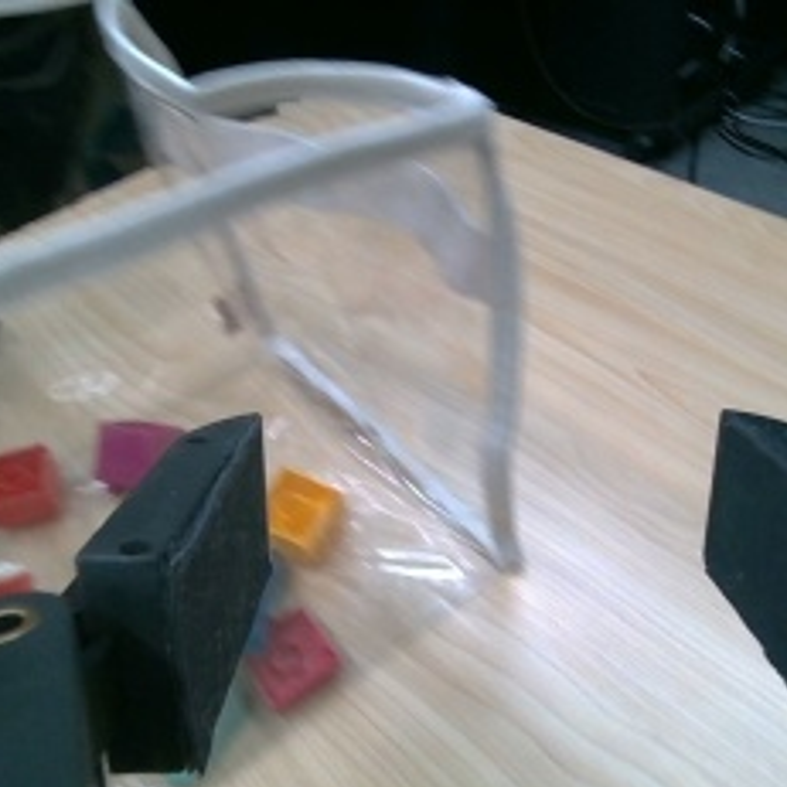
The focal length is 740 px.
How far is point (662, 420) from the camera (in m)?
0.375
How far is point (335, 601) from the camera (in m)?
0.319
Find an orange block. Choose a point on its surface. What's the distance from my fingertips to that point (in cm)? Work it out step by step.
Where the fingertips would meet: pixel (483, 452), depth ≈ 11.2 cm
Orange block: pixel (308, 502), depth ≈ 33.5 cm
Forward = object depth − fingertip depth = 33.5 − 11.2 = 22.3 cm
Right of the fingertips ≈ -6.1 cm
Down from the fingertips ≈ 3.6 cm
Distance = √(forward² + right² + down²) = √(22.3² + (-6.1)² + 3.6²) = 23.4 cm
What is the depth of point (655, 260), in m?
0.464
